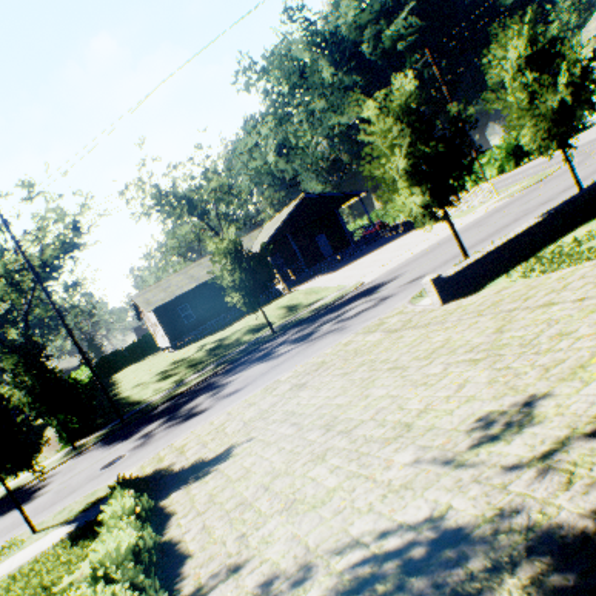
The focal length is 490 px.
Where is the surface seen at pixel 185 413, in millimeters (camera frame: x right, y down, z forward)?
(-4517, 4644, 18917)

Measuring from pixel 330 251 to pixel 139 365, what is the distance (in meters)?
23.8

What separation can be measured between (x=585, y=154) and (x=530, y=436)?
117ft

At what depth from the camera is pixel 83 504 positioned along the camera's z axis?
13.1 m

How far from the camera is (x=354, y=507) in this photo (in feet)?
17.4

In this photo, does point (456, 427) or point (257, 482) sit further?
point (257, 482)

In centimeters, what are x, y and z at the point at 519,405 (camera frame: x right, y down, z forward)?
(246, 125, 579)

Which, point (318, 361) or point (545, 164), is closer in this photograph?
point (318, 361)

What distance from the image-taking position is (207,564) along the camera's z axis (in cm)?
572

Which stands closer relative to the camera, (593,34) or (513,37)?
(513,37)

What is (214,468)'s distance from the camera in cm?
1033

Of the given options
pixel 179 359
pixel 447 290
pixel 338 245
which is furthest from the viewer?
pixel 338 245

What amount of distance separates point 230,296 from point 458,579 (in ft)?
80.1

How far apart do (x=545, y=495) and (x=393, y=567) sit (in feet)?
4.33

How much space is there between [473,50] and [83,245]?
71643 millimetres

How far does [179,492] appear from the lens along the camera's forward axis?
997 centimetres

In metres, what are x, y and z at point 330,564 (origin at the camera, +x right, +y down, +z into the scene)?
(0.30, 2.48, 4.40)

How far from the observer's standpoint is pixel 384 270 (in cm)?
3049

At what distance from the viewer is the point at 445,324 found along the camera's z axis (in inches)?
491

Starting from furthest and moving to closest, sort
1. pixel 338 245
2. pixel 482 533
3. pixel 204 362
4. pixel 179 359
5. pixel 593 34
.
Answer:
1. pixel 593 34
2. pixel 338 245
3. pixel 179 359
4. pixel 204 362
5. pixel 482 533

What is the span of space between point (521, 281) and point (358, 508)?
33.3ft

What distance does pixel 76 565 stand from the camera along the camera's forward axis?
8.21 metres

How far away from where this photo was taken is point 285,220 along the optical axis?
139 ft
